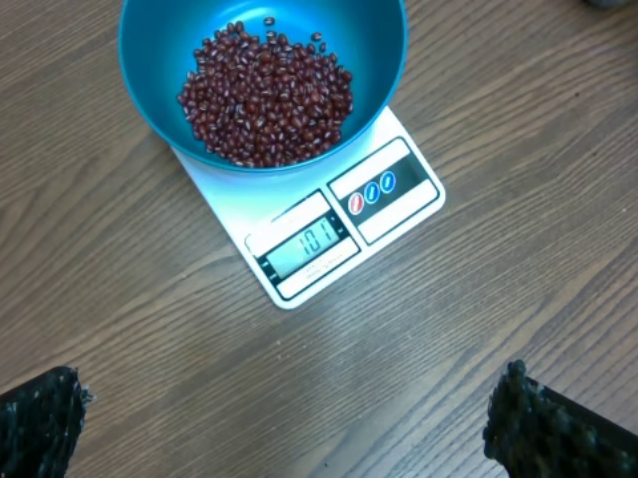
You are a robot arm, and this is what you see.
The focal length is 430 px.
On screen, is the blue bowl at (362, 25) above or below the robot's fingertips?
In the 2D image, the blue bowl at (362, 25) is above the robot's fingertips.
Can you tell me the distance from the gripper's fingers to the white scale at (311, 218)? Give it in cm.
About 22.5 centimetres straight-line.
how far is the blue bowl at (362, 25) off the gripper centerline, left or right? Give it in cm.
Should be 4.6 centimetres right.
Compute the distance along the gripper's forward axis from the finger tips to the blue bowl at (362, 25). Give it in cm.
I'd say 25.6 centimetres.
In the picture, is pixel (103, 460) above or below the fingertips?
Pixel (103, 460) appears below the fingertips in the picture.
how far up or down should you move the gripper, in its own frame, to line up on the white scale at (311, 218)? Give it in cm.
You'd move 5.2 centimetres down.
